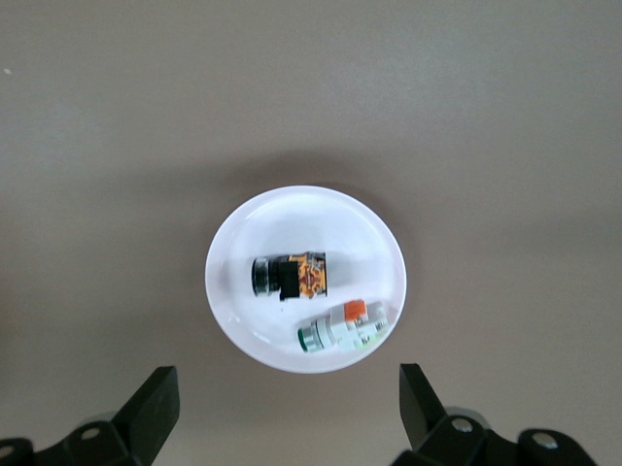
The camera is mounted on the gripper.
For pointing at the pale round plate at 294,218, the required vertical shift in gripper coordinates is up.
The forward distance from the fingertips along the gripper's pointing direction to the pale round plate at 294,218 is 18.6 centimeters.
